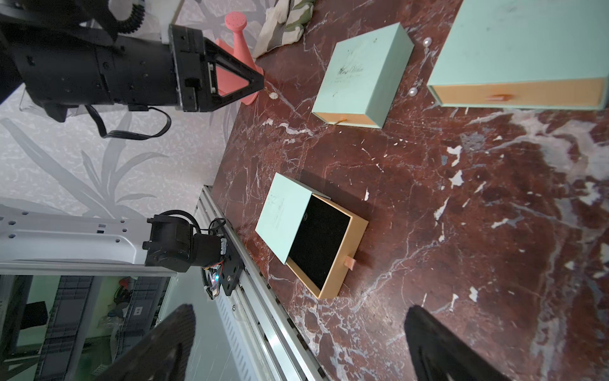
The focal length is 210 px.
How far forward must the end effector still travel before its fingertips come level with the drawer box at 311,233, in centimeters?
15.3 centimeters

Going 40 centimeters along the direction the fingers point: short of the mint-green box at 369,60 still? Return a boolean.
false

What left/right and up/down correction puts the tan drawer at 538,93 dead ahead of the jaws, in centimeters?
right: 15.2 centimeters and up: 7.9 centimeters

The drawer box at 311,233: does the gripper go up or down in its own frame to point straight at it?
down

